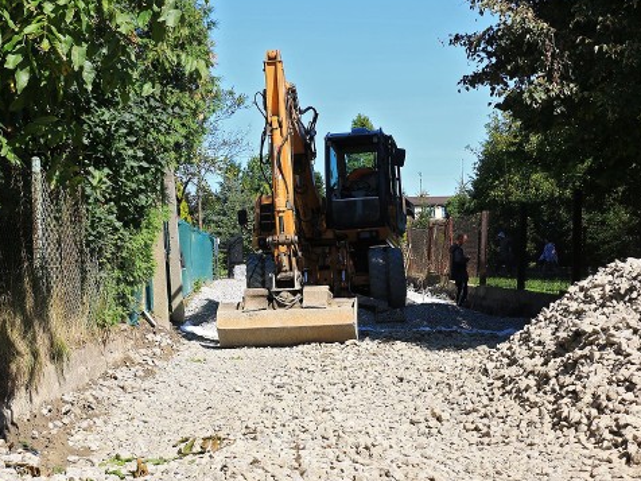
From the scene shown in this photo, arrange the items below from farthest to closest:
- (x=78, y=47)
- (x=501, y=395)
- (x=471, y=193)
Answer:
1. (x=471, y=193)
2. (x=501, y=395)
3. (x=78, y=47)

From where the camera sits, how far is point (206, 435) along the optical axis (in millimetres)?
7157

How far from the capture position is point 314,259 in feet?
55.3

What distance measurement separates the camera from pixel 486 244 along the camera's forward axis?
861 inches

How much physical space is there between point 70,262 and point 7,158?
256 centimetres

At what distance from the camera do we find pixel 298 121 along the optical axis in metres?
15.2

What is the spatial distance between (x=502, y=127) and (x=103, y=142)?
36.3 m

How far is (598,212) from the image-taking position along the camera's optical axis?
1895cm

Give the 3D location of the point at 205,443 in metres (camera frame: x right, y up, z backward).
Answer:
(-0.88, -1.55, -6.76)

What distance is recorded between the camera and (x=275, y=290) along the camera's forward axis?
43.5 ft

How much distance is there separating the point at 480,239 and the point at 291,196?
376 inches

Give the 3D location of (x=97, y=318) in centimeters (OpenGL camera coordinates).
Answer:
(-265, -93, -1055)

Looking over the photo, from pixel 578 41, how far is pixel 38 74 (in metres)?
10.3

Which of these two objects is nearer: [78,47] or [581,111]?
[78,47]

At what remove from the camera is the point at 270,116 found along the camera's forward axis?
45.2ft

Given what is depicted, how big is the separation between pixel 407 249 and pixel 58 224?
2677 cm

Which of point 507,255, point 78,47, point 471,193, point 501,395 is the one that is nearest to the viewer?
point 78,47

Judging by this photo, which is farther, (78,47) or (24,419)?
(24,419)

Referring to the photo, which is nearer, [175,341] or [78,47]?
[78,47]

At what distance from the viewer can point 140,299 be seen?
536 inches

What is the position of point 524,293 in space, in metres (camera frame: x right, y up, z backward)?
(4.03, -1.04, -17.71)

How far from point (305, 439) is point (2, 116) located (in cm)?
373

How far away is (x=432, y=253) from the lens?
2918 centimetres
